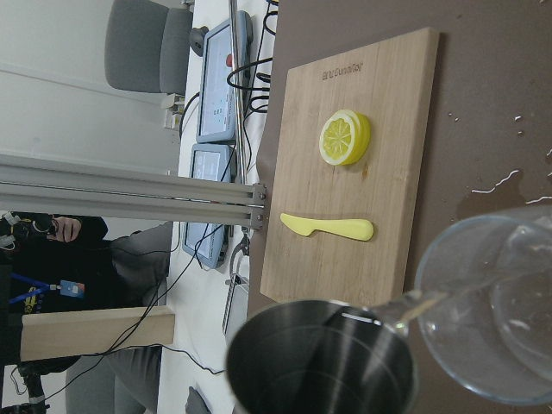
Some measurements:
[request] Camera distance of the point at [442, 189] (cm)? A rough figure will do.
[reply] I'd say 37 cm.
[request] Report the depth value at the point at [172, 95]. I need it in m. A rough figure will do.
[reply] Roughly 1.80 m from the viewpoint.
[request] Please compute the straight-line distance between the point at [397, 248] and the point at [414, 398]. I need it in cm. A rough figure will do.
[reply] Close to 21 cm.
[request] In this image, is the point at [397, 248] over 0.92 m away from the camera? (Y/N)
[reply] N
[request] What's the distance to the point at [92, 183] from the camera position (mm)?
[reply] I'd say 488 mm.
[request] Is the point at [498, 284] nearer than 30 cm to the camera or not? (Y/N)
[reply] Y
